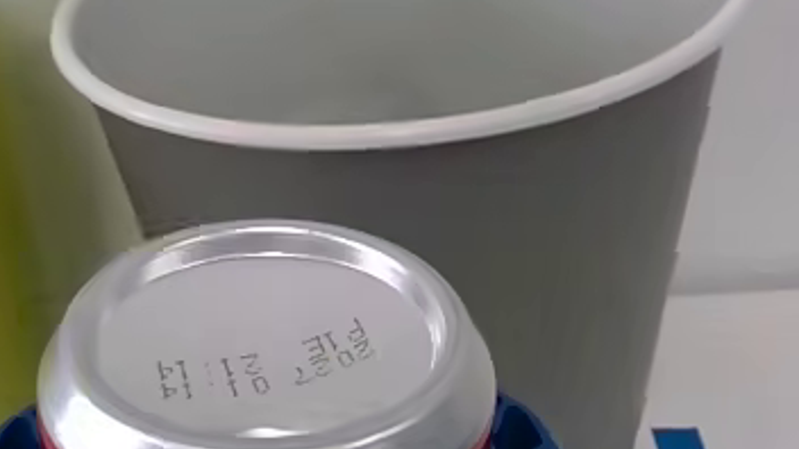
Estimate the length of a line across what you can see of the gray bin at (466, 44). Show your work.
Actual span ≈ 18.2 cm
Edge pixels: (56, 51), (682, 212)
Apparent span = √((682 - 56)² + (212 - 51)²) = 646 px
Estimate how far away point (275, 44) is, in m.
0.36
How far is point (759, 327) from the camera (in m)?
0.42
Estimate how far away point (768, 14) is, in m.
0.38
